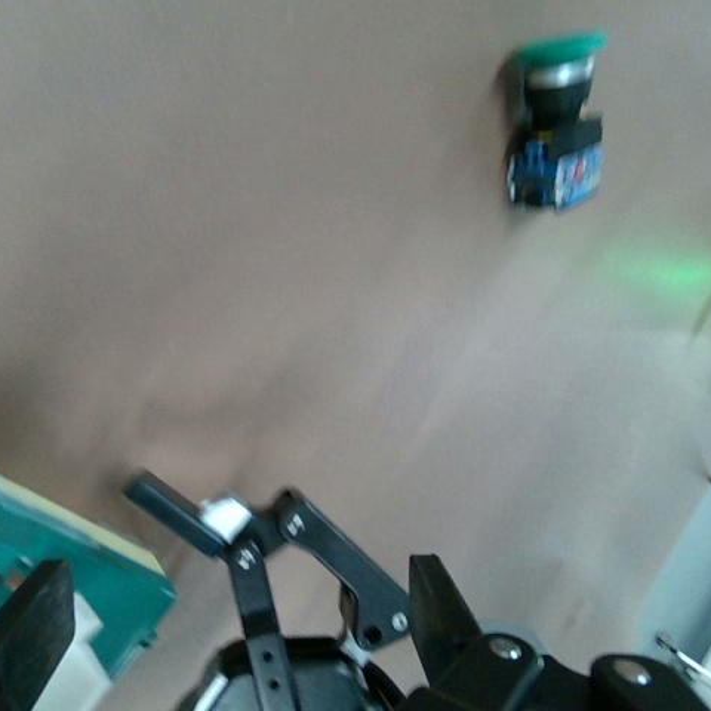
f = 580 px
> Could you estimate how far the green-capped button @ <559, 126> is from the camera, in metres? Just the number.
0.268
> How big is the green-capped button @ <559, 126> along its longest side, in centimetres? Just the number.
7.7
